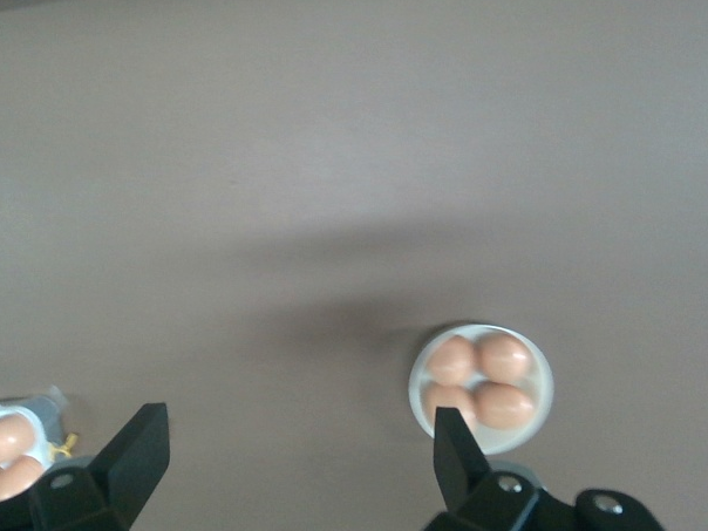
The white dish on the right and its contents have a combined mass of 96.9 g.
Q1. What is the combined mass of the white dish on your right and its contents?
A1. The combined mass is 96.9 g.

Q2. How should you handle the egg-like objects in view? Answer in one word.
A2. Gently

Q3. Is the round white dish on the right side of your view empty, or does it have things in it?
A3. It has things in it

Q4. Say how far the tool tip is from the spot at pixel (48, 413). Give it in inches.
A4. 16.2

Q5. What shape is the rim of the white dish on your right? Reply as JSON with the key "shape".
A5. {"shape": "round"}

